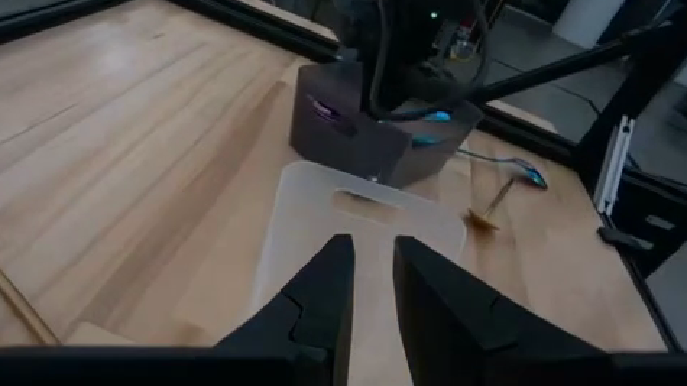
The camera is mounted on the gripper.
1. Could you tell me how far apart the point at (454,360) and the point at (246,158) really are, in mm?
approx. 396 mm
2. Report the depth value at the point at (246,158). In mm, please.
approx. 446 mm
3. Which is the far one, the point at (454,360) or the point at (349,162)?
the point at (349,162)
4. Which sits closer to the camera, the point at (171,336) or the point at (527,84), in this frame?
the point at (171,336)
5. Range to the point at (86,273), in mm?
approx. 289 mm
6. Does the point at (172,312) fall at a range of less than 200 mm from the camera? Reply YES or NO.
NO
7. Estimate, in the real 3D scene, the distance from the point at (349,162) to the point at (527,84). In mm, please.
approx. 371 mm
